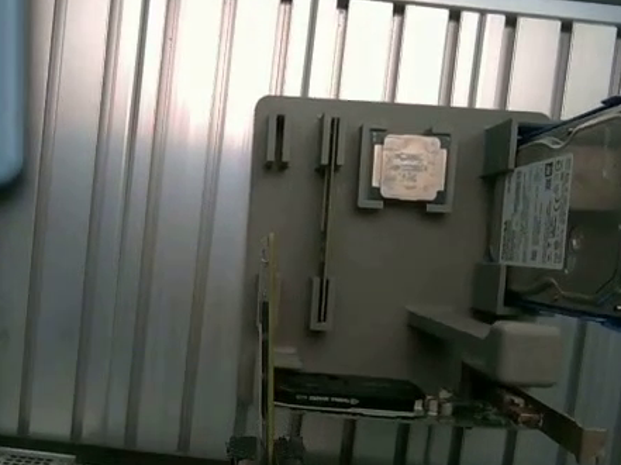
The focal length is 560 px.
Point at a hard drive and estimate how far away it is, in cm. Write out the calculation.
Location: (587, 212)
Endpoints: (585, 116), (585, 314)
Span in the image = 314 − 116 = 198 px
Actual span ≈ 10.5 cm
Depth = focal length × actual span / span in the image = 560 × 10.5 / 198 = 29.7 cm
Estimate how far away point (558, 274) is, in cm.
29.8
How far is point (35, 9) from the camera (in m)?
0.390
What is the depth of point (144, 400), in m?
0.401
